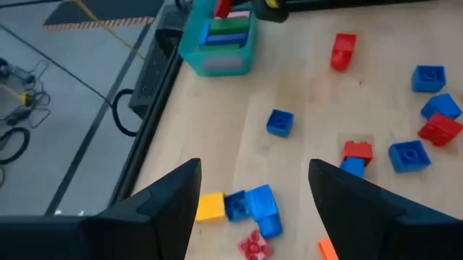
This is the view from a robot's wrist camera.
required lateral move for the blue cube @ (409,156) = Right.
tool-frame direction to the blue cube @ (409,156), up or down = Down.
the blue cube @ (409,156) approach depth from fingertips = 16.4 centimeters.
